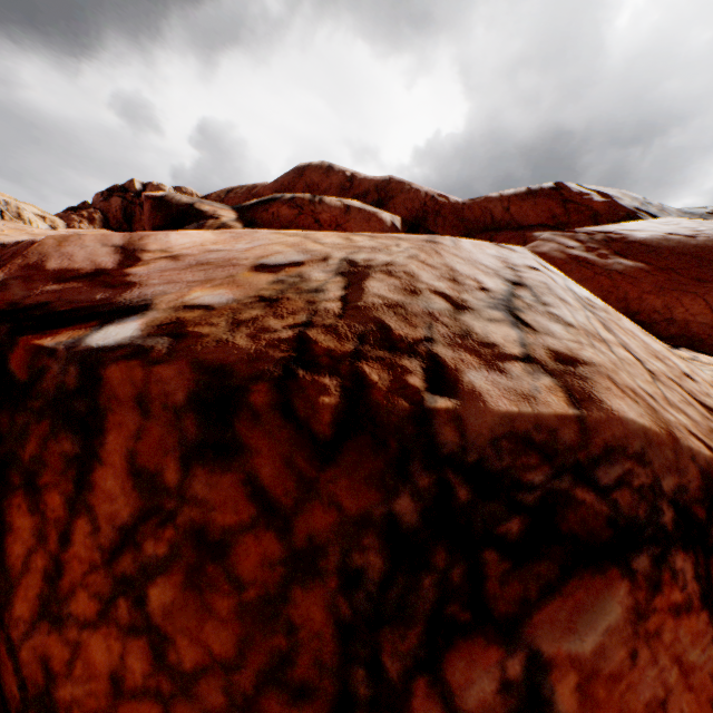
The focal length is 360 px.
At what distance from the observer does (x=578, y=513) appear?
2.44 m

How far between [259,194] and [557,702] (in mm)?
22332

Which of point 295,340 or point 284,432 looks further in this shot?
point 295,340

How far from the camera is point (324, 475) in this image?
2074 millimetres

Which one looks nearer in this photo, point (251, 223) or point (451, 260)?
point (451, 260)

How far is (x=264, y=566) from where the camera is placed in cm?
197

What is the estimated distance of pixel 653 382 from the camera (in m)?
3.83

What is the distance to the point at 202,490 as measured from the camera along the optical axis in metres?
2.16

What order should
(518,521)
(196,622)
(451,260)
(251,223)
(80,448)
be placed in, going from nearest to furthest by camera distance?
(196,622) → (518,521) → (80,448) → (451,260) → (251,223)

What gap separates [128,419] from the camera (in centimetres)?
239

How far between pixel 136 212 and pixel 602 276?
75.1m

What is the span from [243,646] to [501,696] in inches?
58.4

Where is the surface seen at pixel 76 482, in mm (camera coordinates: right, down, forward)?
(-2000, 903, 2545)

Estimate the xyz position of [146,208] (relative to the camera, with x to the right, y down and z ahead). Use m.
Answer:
(-9.06, -6.37, 15.38)

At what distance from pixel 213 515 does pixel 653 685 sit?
10.3 ft

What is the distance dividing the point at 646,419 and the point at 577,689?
6.46 ft

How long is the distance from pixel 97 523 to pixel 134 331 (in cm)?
137

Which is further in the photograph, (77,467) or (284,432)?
(77,467)

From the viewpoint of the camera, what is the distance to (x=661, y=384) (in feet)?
12.9

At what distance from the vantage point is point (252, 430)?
2082 millimetres

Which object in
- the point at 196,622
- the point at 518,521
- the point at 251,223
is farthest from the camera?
the point at 251,223

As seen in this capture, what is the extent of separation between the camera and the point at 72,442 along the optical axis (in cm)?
255

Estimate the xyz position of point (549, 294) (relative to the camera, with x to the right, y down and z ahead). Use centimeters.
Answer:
(230, -74, 424)
